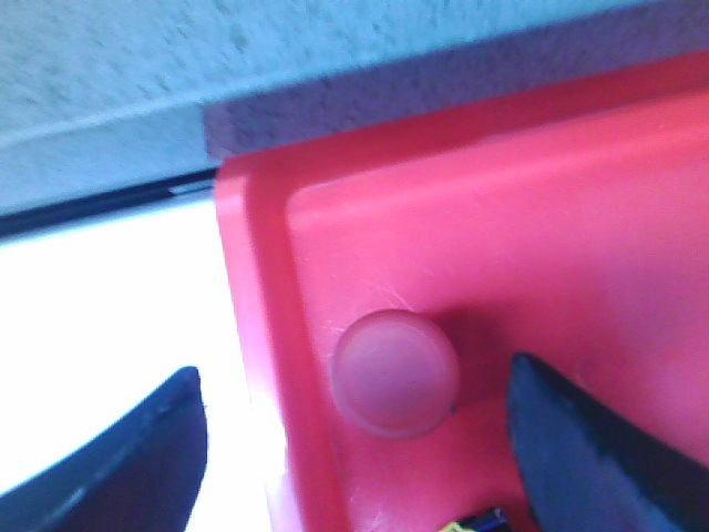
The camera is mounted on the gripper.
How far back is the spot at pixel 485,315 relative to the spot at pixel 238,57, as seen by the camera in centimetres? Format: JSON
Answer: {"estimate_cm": 7.4}
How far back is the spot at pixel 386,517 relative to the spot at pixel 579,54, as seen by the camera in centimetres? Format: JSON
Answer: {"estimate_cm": 4.3}
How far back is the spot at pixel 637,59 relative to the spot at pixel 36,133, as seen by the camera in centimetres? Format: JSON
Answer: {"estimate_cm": 3.0}
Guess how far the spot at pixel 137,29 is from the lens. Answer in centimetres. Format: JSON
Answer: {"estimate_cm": 16.1}
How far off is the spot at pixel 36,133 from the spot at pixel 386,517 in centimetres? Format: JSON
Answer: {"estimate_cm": 18.7}
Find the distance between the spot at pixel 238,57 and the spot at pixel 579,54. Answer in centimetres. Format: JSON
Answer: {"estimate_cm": 10.9}
